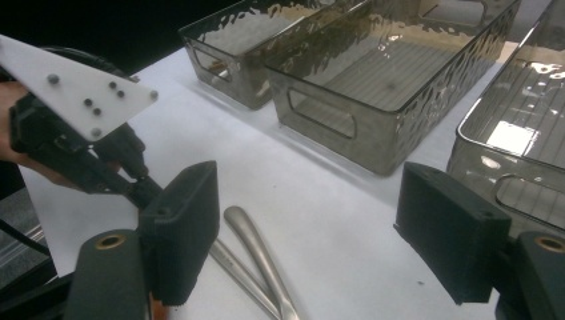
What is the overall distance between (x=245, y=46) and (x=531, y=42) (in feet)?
1.247

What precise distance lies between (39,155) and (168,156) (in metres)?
0.146

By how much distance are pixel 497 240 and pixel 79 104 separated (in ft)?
0.690

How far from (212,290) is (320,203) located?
0.115 m

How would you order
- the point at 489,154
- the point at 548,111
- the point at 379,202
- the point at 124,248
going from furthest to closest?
the point at 548,111 > the point at 379,202 > the point at 489,154 > the point at 124,248

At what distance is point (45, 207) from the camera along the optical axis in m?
0.324

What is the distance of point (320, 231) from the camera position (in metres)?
0.243

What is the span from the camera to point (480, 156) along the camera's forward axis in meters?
0.184

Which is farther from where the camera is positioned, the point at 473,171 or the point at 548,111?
the point at 548,111

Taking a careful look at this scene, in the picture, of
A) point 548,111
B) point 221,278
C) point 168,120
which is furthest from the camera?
point 168,120

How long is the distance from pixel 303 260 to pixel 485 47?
28.5cm

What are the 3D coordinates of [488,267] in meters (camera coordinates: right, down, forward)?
(0.049, 0.025, 0.068)

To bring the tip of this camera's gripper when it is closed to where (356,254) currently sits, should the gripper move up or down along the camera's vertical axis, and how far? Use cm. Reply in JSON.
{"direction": "down", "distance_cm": 6.4}

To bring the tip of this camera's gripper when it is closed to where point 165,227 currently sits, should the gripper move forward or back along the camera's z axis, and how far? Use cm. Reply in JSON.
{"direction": "back", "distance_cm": 4.7}

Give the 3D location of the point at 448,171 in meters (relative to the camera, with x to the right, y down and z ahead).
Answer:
(0.123, 0.007, 0.212)

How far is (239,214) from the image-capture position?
266 mm

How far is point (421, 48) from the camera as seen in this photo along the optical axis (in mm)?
404

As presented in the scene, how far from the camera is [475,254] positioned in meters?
0.067

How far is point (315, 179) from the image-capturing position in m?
0.282

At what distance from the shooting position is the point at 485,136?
278 mm

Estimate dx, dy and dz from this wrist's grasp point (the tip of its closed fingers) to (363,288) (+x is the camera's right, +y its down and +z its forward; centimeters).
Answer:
(4.9, 8.3, 9.4)

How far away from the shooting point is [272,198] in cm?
27.6

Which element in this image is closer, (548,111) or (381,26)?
(548,111)

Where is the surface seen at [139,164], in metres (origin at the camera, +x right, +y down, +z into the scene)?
(-0.129, 0.003, 0.262)

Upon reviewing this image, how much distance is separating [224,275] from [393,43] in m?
0.391

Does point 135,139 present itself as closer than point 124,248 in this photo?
No

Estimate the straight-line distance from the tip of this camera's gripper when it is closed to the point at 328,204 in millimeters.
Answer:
154
